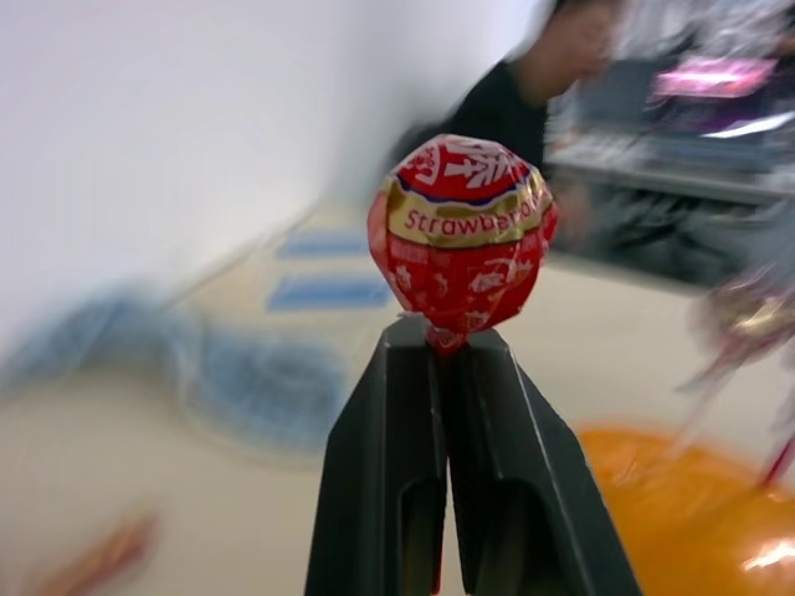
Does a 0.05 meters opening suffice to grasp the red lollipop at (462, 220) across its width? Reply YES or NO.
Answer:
YES
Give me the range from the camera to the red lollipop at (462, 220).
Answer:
Roughly 0.069 meters
